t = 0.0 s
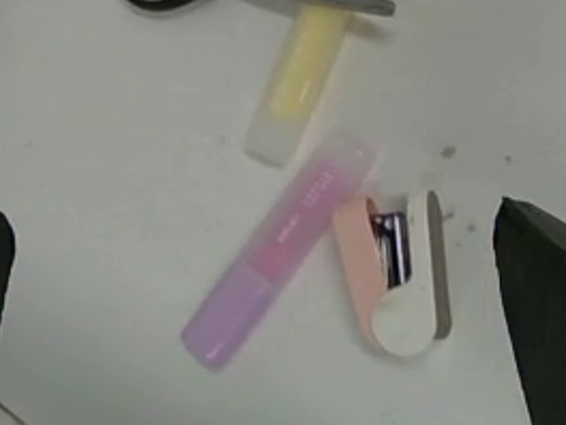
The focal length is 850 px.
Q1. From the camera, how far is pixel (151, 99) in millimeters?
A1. approx. 415 mm

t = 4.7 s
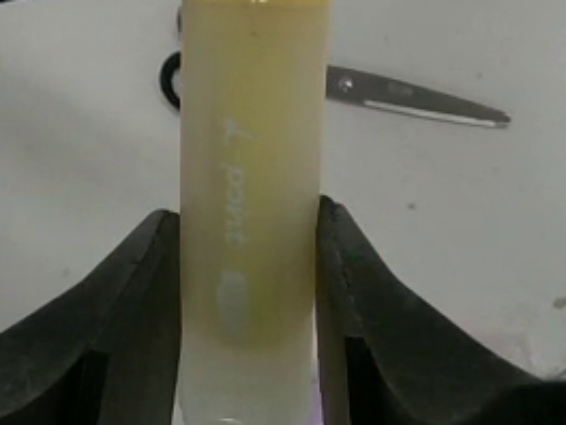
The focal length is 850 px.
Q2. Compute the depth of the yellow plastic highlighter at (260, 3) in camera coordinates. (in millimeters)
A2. approx. 126 mm

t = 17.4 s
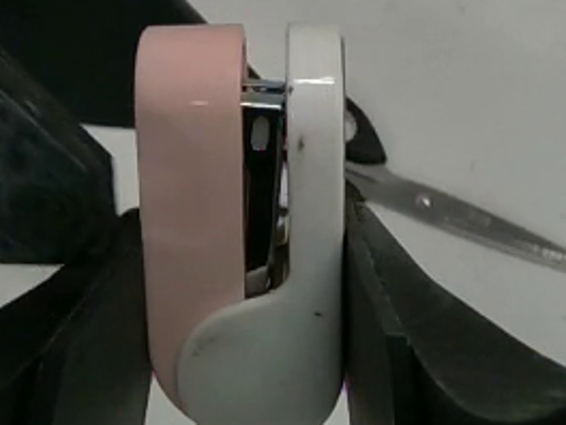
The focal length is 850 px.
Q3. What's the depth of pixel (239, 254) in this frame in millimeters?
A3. approx. 124 mm

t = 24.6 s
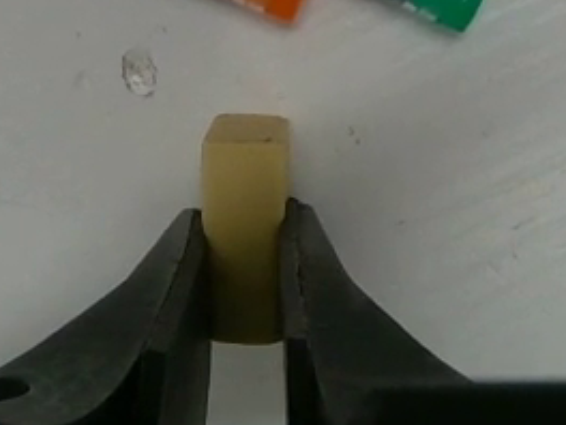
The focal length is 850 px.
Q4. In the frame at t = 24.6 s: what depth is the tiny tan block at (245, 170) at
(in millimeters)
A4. approx. 130 mm

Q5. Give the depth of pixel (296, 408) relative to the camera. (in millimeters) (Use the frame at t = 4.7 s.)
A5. approx. 152 mm

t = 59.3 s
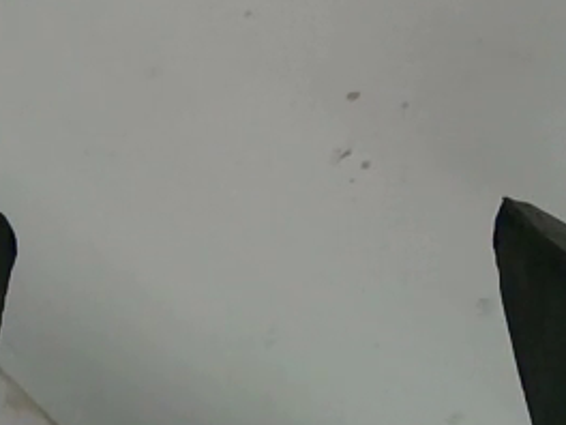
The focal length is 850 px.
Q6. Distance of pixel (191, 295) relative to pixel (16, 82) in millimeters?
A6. approx. 159 mm

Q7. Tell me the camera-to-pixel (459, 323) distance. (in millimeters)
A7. approx. 352 mm

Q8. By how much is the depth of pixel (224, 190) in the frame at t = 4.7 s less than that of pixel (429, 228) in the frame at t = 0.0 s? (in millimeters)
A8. 201 mm

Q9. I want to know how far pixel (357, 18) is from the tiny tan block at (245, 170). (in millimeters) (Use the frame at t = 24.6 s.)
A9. approx. 33 mm

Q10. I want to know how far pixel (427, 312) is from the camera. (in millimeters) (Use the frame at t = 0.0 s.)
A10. approx. 329 mm

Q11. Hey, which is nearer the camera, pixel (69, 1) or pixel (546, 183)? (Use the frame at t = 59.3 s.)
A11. pixel (546, 183)

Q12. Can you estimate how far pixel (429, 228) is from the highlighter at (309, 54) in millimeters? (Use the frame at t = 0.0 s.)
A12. approx. 97 mm

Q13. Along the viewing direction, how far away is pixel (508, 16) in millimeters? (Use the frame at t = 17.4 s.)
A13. approx. 383 mm

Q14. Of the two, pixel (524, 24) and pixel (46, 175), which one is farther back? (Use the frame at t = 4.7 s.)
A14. pixel (46, 175)

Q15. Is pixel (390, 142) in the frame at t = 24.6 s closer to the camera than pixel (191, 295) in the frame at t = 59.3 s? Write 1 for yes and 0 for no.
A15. 1

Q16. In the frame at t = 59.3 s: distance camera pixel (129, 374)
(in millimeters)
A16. approx. 404 mm

